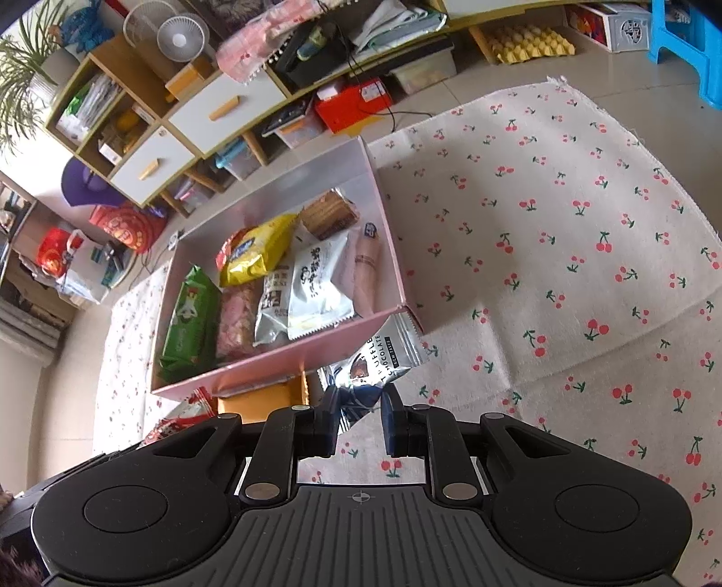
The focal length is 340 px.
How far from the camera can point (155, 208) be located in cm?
120.8

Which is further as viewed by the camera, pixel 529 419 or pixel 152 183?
pixel 152 183

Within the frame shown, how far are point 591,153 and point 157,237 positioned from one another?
1623 mm

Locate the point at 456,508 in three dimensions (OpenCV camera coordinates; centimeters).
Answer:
(1.7, 3.6, 5.3)

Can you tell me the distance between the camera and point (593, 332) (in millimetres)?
173

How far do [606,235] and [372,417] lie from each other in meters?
0.210

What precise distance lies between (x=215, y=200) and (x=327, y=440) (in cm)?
134.1

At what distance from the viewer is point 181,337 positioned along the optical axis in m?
0.265

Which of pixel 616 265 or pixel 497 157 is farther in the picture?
pixel 497 157

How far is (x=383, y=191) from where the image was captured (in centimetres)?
29.6

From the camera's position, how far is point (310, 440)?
0.087 meters

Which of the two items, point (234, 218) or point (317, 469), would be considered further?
point (234, 218)

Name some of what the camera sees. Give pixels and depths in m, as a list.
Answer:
- cherry-print cloth (563, 234): 0.207 m
- silver chocolate packet (386, 356): 0.125 m

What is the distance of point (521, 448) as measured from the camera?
0.243 feet

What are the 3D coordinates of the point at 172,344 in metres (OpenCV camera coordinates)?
(-0.167, 0.029, 0.263)

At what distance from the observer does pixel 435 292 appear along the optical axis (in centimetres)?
23.8

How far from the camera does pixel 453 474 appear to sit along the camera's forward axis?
0.062 m

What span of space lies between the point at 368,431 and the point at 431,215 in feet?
0.581
